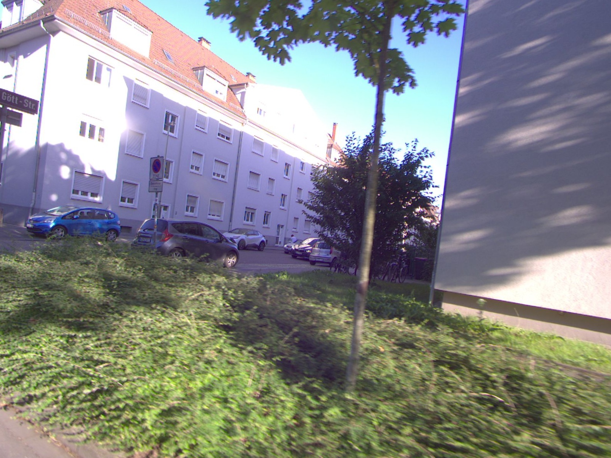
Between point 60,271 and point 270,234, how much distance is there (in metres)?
32.5

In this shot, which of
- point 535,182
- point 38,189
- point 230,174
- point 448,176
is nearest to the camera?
point 535,182

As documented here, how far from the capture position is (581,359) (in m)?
5.83

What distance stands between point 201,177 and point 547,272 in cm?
2436

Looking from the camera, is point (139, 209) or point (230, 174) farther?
point (230, 174)

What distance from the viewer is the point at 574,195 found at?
7.99 metres

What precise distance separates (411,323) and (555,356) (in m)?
2.22

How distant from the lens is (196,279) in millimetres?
4619

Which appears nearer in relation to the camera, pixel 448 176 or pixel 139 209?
pixel 448 176

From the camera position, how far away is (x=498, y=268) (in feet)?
28.0

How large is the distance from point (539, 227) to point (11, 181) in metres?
24.6

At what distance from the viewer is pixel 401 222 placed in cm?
1174

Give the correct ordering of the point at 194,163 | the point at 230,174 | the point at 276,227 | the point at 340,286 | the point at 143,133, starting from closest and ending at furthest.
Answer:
the point at 340,286 < the point at 143,133 < the point at 194,163 < the point at 230,174 < the point at 276,227

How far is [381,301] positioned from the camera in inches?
325

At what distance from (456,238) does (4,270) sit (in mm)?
8503

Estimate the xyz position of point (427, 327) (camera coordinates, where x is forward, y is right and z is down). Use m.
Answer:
(6.89, 2.20, 1.72)

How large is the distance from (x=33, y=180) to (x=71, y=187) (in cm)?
179

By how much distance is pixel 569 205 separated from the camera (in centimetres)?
801

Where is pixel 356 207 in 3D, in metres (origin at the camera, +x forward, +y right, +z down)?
(11.81, 1.57, -0.65)

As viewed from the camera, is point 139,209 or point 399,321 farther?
point 139,209

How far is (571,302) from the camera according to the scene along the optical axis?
309 inches

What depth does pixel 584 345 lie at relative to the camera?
22.4ft

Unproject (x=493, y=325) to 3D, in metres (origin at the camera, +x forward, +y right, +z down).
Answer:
(7.69, 3.79, 1.88)
